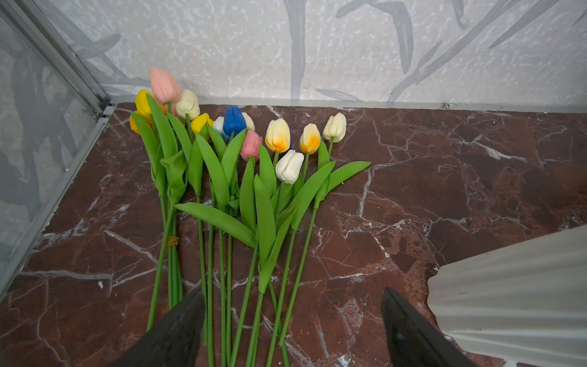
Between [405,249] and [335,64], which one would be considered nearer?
[405,249]

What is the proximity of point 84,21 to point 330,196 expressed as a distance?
0.452 metres

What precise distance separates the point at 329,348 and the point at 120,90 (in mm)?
543

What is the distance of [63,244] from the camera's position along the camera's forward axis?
0.256m

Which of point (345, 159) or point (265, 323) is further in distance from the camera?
point (345, 159)

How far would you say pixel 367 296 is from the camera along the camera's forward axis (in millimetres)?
241

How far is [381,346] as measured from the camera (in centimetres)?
21.7

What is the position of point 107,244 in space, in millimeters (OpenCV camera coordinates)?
(-232, 72, 257)

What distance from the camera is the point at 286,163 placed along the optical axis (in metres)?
0.268

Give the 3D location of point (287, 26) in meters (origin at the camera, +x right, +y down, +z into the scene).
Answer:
(-0.007, -0.233, 0.327)

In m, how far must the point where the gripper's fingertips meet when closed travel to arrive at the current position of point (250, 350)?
0.157

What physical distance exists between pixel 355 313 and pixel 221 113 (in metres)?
0.355

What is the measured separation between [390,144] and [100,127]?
1.704 ft

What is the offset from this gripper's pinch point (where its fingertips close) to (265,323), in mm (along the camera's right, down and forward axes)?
(-29, 93, 131)

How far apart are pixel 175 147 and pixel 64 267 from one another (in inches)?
7.14

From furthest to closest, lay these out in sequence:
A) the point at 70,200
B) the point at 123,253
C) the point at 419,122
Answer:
the point at 419,122
the point at 70,200
the point at 123,253

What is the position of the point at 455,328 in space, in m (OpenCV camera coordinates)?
(0.157, 0.131, 0.197)

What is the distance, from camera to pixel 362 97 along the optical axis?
43.3cm

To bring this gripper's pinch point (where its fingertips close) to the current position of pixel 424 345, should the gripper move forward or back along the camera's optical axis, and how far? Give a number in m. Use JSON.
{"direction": "back", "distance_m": 0.030}

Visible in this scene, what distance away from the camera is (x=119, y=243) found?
0.258 metres

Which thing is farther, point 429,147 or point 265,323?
point 429,147

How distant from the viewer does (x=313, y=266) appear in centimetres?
25.6

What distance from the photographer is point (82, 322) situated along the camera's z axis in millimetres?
218

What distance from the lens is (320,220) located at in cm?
28.6

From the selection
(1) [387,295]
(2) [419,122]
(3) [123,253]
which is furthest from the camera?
(2) [419,122]

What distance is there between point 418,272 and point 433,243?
4.7 centimetres

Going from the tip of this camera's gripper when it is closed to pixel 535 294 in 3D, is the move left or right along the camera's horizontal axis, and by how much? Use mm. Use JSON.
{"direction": "right", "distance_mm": 167}
